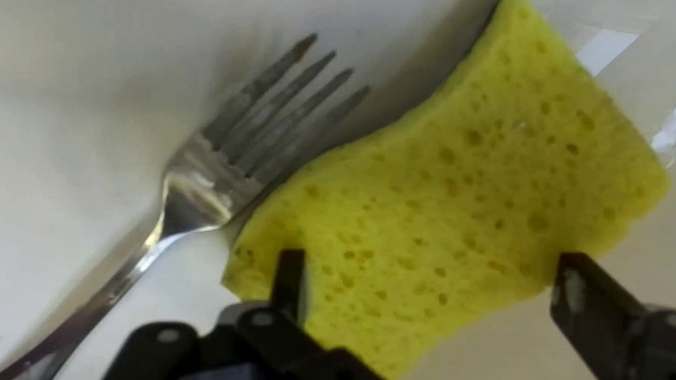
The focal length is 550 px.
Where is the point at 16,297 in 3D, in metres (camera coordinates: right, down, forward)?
(-0.108, 0.036, 0.182)

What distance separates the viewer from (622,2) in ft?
0.533

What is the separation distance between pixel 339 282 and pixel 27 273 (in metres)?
0.104

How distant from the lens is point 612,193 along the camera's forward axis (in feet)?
0.523

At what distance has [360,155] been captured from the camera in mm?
155

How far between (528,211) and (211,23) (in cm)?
10.4

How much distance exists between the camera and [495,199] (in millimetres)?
158

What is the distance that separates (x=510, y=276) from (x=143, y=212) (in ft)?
0.377

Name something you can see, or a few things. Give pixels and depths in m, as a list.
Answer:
- fork [188, 202]: 0.171 m
- yellow sponge [441, 194]: 0.157 m

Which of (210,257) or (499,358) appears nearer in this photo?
(210,257)

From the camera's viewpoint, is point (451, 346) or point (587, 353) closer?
point (587, 353)

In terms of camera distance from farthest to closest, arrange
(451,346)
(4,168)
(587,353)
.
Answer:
1. (451,346)
2. (4,168)
3. (587,353)

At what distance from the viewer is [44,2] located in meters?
0.151

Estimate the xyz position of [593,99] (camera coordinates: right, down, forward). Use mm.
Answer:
(68, -24, 152)

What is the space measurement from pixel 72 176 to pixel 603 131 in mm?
154

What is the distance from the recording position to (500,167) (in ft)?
0.511

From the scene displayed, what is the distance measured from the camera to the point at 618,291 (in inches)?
5.30

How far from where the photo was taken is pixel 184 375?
0.338 ft
